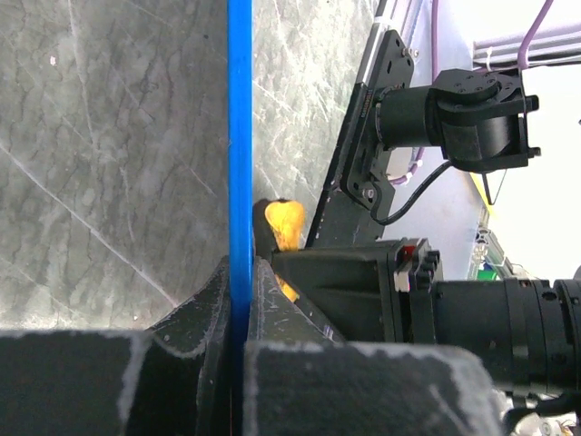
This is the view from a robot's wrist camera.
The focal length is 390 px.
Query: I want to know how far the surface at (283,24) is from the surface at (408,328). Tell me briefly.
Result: roughly 10.1 in
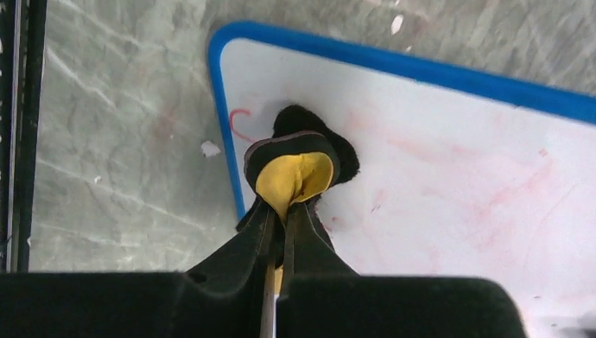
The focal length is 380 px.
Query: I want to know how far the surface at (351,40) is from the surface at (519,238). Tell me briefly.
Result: roughly 4.1 in
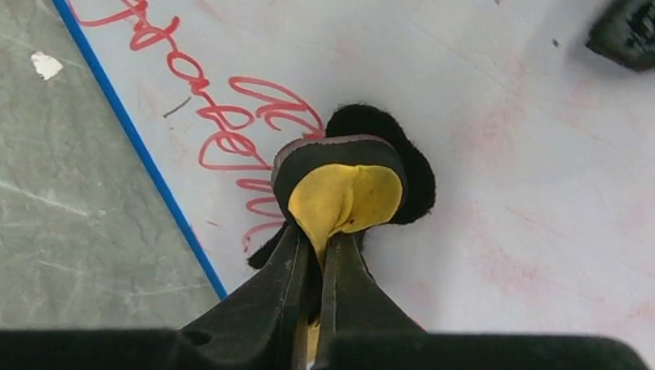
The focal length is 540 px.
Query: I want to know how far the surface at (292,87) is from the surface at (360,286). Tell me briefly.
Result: roughly 2.5 in
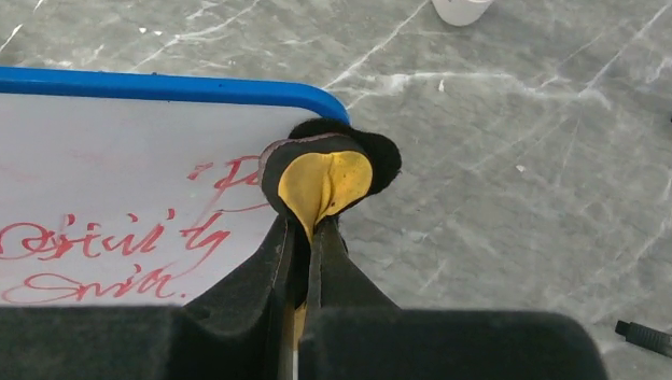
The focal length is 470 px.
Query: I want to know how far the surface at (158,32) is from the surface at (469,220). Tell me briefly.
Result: roughly 9.7 in
